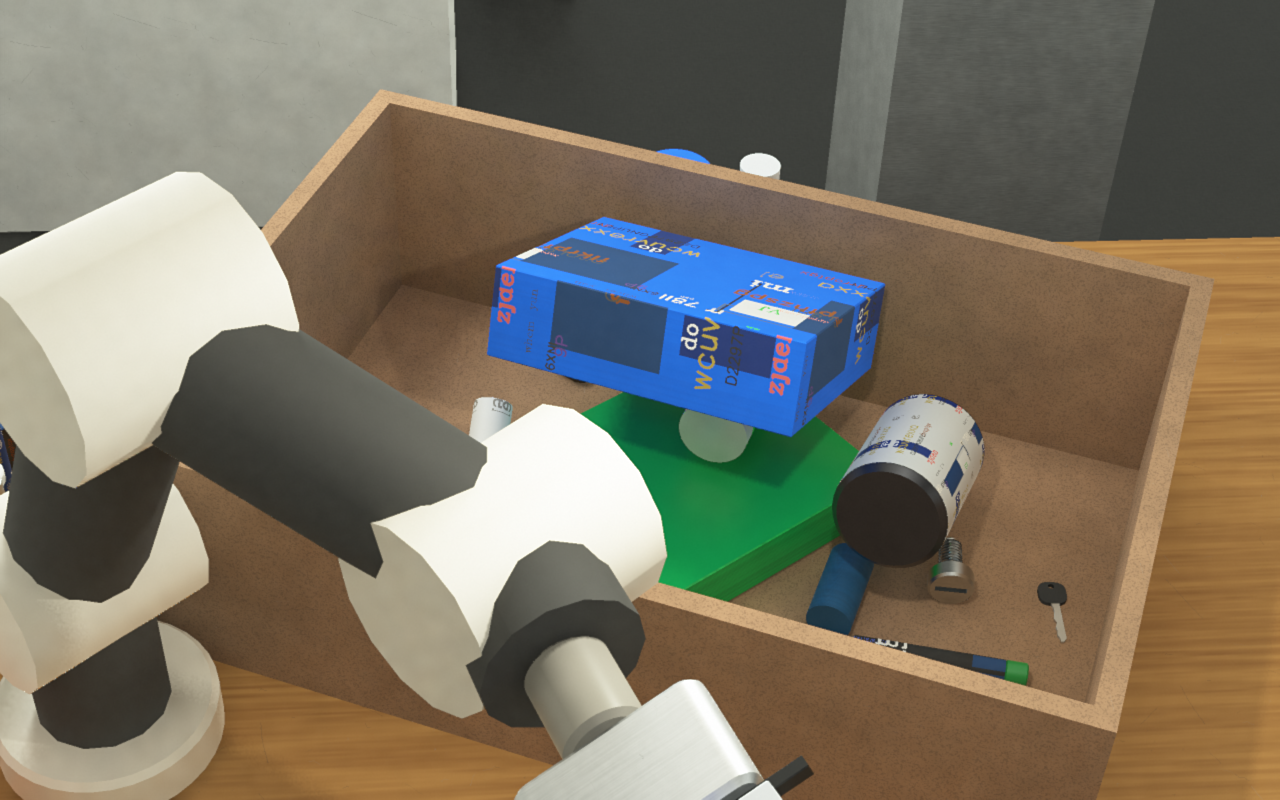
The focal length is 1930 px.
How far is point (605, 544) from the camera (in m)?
0.861
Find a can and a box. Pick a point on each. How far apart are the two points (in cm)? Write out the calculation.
Can: pixel (909, 481), depth ~ 117.9 cm
Box: pixel (687, 323), depth ~ 116.4 cm
Offset across the image ~ 16.6 cm
Depth offset = 117.9 - 116.4 = 1.5 cm
Distance = sqrt(offset across the image**2 + depth offset**2) = sqrt(16.6**2 + 1.5**2) = 16.7 cm
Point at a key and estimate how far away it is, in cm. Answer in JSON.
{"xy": [1055, 602], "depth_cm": 126.9}
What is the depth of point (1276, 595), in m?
1.288
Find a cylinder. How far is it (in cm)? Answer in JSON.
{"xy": [839, 590], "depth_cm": 123.5}
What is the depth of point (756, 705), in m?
1.065
